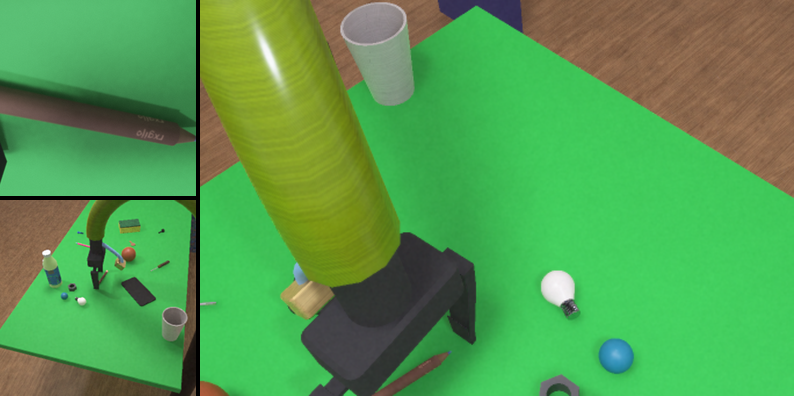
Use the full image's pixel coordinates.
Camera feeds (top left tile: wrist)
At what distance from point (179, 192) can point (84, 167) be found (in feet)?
0.204

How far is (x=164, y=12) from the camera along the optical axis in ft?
0.258

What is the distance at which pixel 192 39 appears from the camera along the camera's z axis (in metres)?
0.085

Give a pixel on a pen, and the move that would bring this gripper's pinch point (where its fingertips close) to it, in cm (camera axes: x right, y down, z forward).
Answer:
[69, 113], offset (-2.0, -1.4, -1.8)

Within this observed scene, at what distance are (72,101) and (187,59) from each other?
1.77 inches

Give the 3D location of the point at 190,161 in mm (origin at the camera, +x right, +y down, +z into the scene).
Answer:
(48, 32, 129)

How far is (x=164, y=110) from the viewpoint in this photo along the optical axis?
0.105 metres

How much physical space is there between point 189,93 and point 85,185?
0.257ft

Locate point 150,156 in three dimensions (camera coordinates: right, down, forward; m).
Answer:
(0.026, 0.029, 0.125)

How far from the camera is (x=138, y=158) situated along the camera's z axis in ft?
0.413

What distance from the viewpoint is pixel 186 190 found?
14.7 centimetres

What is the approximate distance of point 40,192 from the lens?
5.62 inches

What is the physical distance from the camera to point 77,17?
78 millimetres

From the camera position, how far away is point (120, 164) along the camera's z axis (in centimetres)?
12.9
